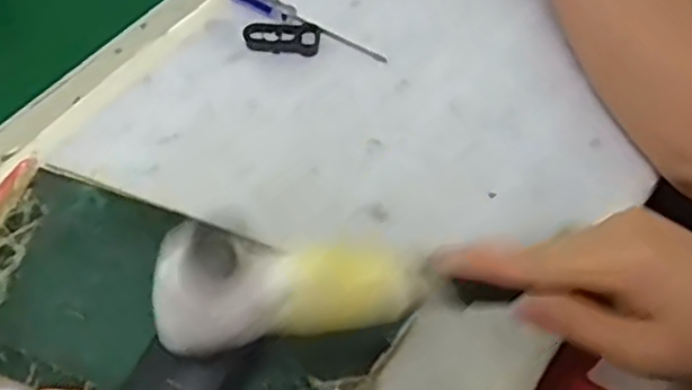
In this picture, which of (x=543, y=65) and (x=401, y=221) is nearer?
(x=401, y=221)

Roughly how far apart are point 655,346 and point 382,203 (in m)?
0.171

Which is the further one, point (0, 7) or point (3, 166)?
point (0, 7)

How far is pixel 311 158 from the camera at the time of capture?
461 millimetres

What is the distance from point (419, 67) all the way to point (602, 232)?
18.8cm

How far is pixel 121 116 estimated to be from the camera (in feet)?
1.555

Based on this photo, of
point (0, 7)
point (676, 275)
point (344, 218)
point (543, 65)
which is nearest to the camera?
point (676, 275)

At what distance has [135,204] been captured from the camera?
0.412 meters

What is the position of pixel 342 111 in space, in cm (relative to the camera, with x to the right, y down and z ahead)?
(-0.3, -5.4, 48.0)

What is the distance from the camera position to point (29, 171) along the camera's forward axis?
421 mm

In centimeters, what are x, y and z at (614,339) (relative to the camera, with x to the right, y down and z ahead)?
(11.5, 6.1, 33.4)

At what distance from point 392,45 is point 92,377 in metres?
0.280

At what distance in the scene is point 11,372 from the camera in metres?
0.364

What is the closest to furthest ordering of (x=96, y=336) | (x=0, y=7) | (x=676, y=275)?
(x=676, y=275)
(x=96, y=336)
(x=0, y=7)

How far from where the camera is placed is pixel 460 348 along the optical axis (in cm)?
39.4

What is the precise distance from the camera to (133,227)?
0.405m

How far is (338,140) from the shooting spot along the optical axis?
0.469 metres

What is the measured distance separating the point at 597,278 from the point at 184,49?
0.313m

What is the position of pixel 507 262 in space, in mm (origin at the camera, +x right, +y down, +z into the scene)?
(73, 30, 346)

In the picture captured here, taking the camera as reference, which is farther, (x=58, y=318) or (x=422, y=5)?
(x=422, y=5)

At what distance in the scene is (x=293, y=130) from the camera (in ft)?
1.544

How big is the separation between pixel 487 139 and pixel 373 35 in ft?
0.359

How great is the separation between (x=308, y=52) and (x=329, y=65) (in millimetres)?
18
